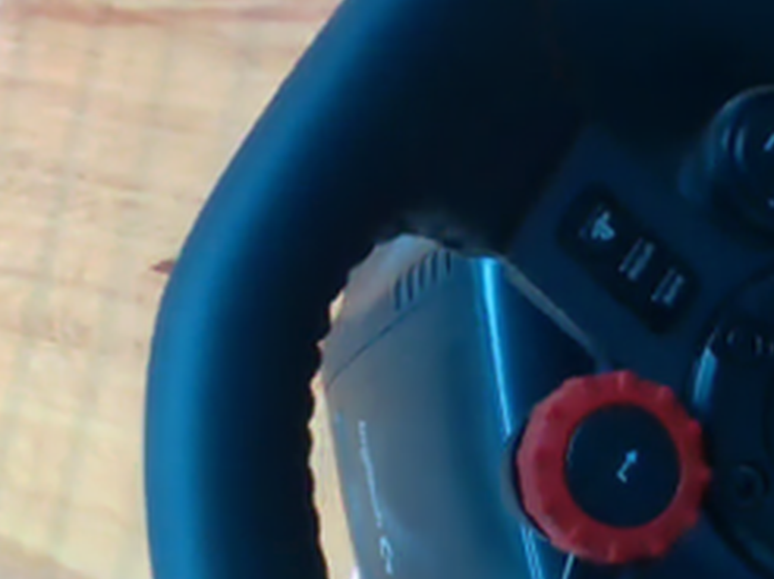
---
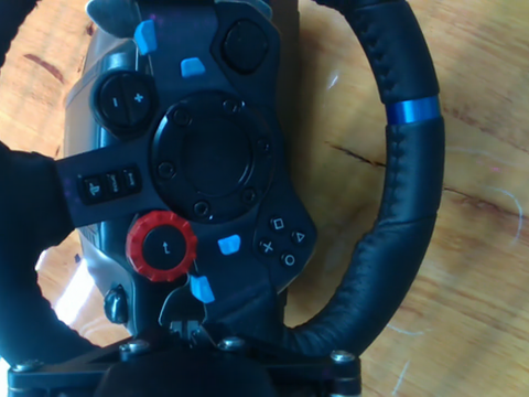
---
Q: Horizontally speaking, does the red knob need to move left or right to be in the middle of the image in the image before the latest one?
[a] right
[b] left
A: [b]
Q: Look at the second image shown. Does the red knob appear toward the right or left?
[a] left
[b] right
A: [a]
